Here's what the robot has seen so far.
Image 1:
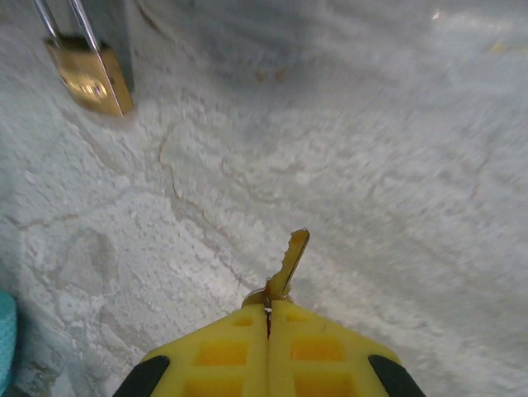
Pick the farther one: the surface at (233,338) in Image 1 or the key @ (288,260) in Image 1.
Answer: the key @ (288,260) in Image 1
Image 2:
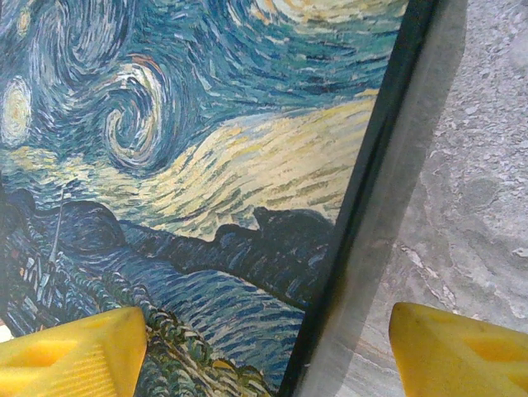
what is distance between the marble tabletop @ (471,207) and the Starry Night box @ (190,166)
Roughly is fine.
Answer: 4 in
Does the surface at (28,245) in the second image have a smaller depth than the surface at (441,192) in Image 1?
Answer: no
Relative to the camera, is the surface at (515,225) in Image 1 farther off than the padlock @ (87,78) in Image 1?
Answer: no
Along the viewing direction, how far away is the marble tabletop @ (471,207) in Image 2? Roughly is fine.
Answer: 5 in
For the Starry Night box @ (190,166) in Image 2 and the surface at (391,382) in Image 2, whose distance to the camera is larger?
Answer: the surface at (391,382) in Image 2
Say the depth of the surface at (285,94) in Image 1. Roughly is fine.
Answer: 5 in
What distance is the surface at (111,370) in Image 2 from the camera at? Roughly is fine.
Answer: 3 in
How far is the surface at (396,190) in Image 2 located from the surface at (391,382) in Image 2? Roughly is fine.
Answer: 3 in
